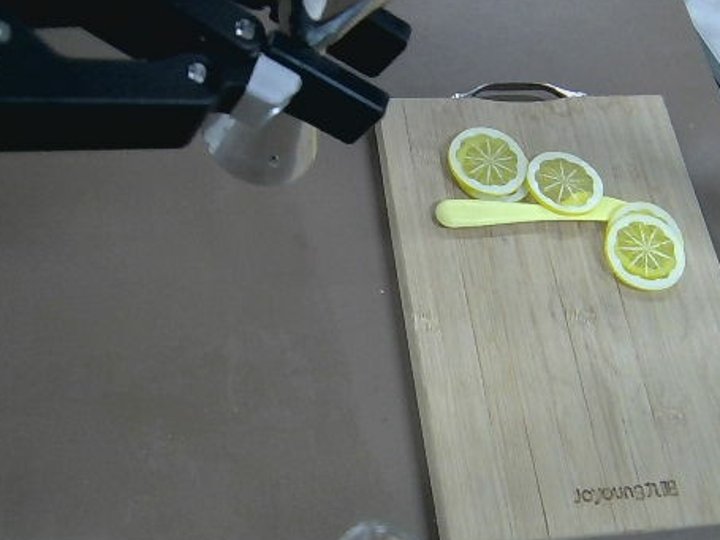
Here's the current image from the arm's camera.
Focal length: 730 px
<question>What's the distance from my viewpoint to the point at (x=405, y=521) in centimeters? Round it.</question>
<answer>45 centimetres.</answer>
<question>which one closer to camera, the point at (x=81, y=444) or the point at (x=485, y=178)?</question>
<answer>The point at (x=81, y=444).</answer>
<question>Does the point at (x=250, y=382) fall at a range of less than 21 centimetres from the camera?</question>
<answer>No.</answer>
